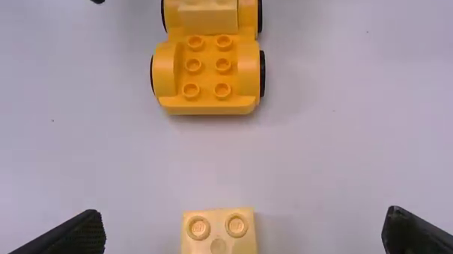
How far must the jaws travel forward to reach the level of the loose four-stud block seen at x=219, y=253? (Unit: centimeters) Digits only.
1.3
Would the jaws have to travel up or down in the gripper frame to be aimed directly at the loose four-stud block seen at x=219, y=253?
down
